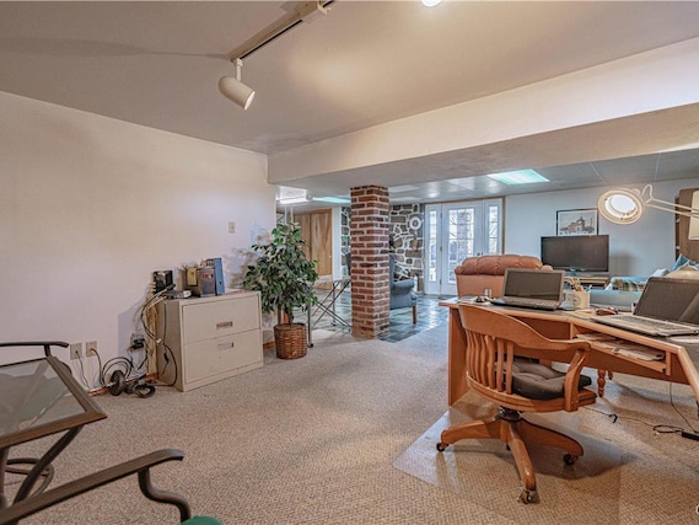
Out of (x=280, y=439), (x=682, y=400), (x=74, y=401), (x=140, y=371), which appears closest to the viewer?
(x=74, y=401)

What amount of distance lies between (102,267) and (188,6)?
7.10 ft

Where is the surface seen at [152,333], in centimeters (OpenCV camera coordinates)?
(-173, 63, 301)

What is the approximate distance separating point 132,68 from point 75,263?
1.56 metres

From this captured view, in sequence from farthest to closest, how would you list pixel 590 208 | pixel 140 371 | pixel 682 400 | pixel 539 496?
pixel 590 208
pixel 140 371
pixel 682 400
pixel 539 496

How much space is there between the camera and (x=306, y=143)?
11.6ft

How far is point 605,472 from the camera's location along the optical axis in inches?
68.5

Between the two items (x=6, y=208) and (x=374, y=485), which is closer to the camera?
(x=374, y=485)

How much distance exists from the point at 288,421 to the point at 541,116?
2.59 meters

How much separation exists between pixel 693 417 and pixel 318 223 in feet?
23.1

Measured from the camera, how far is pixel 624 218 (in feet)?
6.24

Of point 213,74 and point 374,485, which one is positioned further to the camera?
point 213,74

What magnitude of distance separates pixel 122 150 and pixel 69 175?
44cm

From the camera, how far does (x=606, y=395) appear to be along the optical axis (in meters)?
2.64

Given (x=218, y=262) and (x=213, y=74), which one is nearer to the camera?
(x=213, y=74)

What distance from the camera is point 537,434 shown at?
177 centimetres

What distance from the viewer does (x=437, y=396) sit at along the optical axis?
8.52 ft

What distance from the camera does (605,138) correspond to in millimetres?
2412

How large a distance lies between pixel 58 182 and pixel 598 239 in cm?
681

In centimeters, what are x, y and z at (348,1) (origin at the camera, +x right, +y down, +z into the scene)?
(-1, -114, 151)

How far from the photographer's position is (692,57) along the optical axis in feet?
5.98

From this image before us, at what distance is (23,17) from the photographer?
1571 millimetres

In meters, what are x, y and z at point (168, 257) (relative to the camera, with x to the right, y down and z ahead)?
(-1.68, -0.05, 3.19)
